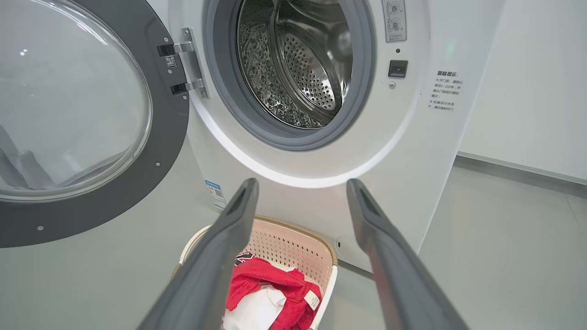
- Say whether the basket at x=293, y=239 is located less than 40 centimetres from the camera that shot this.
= No.
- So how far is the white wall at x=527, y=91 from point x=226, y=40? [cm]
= 83.7
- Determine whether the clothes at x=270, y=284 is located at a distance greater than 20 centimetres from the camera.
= Yes.
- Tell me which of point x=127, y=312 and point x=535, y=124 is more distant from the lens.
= point x=535, y=124
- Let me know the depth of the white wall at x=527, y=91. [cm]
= 62.3
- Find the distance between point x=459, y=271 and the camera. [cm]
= 52.2
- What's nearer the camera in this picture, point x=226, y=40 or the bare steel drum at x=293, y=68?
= point x=226, y=40
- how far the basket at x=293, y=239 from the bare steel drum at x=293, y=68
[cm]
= 51.7
